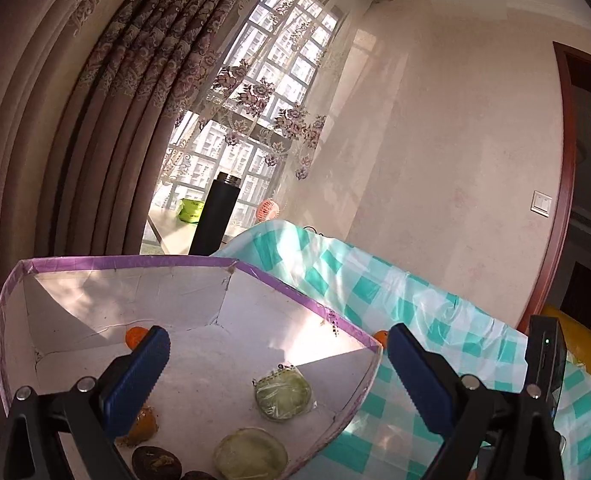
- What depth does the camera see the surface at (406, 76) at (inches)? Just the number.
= 40.1
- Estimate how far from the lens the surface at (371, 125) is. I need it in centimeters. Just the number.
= 109.3
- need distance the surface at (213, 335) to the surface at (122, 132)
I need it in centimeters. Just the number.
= 62.2
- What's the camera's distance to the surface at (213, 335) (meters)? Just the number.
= 0.367
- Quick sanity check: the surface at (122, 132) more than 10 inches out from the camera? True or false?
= True.
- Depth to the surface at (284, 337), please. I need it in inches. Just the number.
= 13.6
